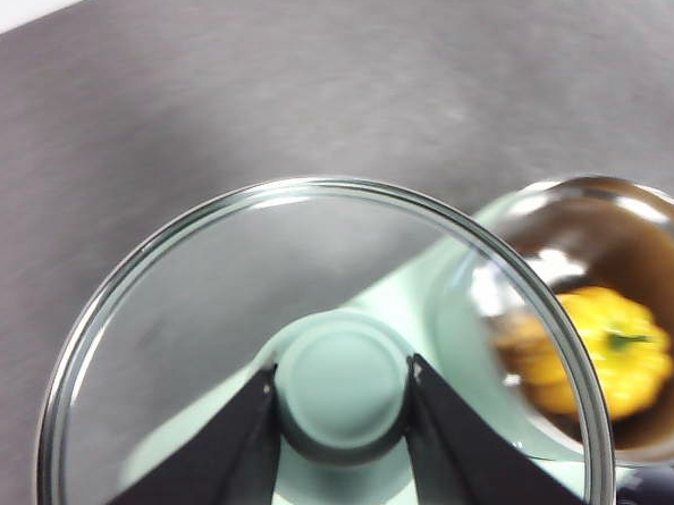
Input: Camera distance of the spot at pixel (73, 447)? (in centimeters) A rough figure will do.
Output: The spot at pixel (73, 447) lies at roughly 34 cm from the camera.
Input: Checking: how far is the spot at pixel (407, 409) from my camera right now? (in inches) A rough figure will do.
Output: The distance between the lens and the spot at pixel (407, 409) is 4 in.
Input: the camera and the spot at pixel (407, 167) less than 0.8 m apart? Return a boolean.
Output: true
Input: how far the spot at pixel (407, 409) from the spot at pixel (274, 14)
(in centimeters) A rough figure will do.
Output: Taking depth into account, the spot at pixel (407, 409) and the spot at pixel (274, 14) are 47 cm apart.
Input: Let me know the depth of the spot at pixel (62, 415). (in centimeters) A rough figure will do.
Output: The camera is separated from the spot at pixel (62, 415) by 14 cm.
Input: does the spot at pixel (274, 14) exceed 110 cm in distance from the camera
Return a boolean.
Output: false
